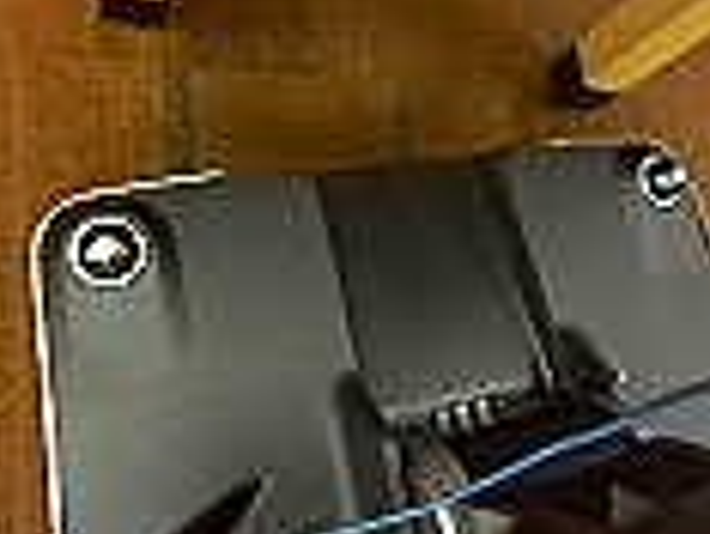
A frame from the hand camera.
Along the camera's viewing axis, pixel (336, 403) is 17 in out.
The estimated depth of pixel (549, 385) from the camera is 20 in.
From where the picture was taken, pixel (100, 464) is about 15 in away.
